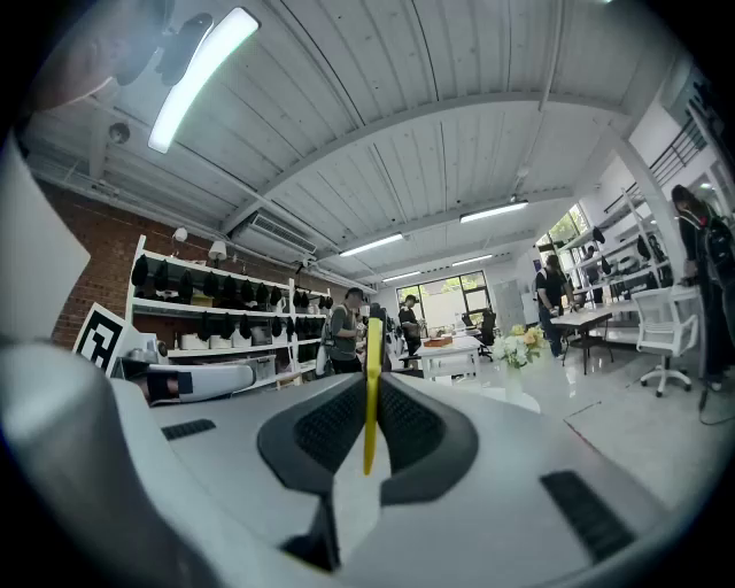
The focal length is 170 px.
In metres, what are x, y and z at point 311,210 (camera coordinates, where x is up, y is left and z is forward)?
(1.162, 0.919, 2.388)

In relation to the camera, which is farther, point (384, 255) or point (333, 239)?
point (384, 255)

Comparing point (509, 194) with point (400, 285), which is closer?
point (509, 194)

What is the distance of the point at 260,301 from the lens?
1.952 metres

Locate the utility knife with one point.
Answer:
(370, 389)

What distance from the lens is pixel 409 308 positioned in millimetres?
3161

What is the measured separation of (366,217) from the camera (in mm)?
2771

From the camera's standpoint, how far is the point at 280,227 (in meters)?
2.321

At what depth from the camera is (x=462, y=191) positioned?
2.292 metres

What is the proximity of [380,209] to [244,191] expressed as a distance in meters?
1.981

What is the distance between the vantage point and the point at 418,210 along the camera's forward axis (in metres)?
2.743

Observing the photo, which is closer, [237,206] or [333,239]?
[237,206]

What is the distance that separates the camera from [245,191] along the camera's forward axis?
1714 mm

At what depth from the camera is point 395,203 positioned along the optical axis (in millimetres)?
2521

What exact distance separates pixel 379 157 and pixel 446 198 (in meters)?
1.338

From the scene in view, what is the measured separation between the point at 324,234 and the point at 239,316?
2029 millimetres

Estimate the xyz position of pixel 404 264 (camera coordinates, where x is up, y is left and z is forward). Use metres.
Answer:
(0.652, -0.913, 4.799)

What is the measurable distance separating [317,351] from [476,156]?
3663mm
